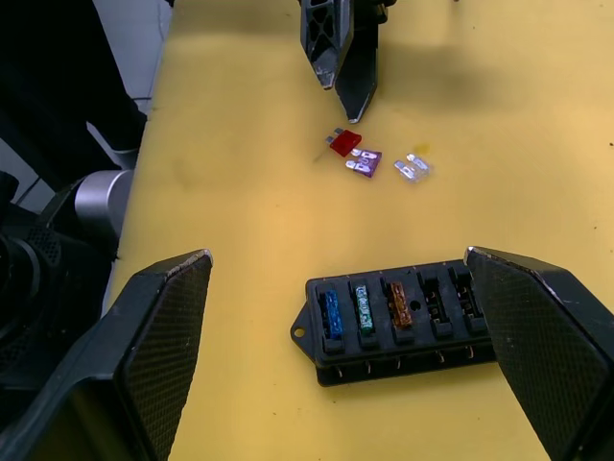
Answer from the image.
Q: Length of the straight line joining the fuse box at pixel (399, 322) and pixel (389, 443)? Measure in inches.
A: 2.2 in.
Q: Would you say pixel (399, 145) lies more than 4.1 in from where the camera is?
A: Yes.
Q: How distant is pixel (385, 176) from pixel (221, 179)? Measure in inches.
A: 4.0 in.
